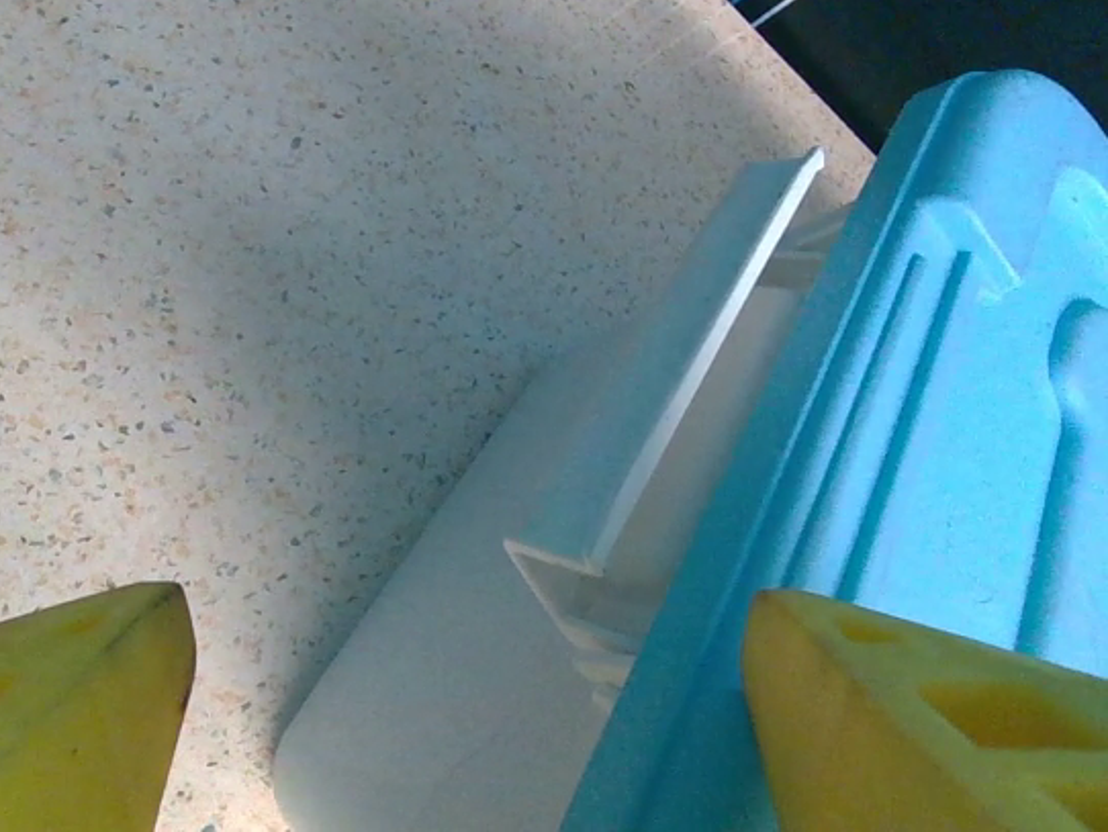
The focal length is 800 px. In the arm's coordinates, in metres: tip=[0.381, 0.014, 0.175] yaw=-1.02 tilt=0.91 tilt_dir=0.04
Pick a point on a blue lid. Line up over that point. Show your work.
Blue lid: at (918, 473)
Going straight down, the gripper lands at: (162, 595)
Gap right in the picture ≈ 0.076 m
Gap up in the picture ≈ 0.022 m
Picture right, in the arm's axes = (cos(yaw), sin(yaw)) = (cos(-1.02), sin(-1.02)) = (0.523, -0.852)
Picture up, in the arm's axes = (-sin(yaw), cos(yaw)) = (0.852, 0.523)
Move = gap right × picture right + gap up × picture up = 0.076 × (0.523, -0.852) + 0.022 × (0.852, 0.523) = (0.058, -0.053) m
Goal = tip + move = (0.381, 0.014) + (0.058, -0.053) = (0.439, -0.039) m
Length of the move = √(0.058² + (-0.053)²) = 0.079 m
Lined up already (within 0.02 m)? 0.079 ≥ 0.02, so no
